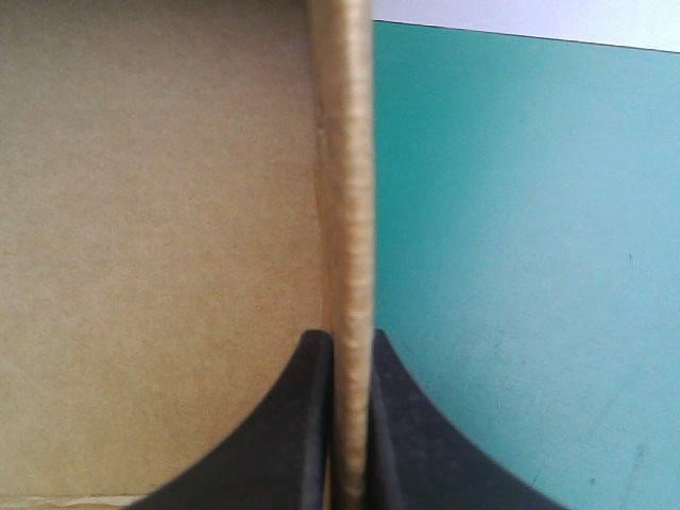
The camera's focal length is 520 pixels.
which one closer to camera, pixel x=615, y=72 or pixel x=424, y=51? pixel x=615, y=72
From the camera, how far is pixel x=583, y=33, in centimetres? 52.4cm
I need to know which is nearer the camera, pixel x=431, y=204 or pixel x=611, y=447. pixel x=611, y=447
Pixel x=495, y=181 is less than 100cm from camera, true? yep
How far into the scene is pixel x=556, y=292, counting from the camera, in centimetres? 42.6cm
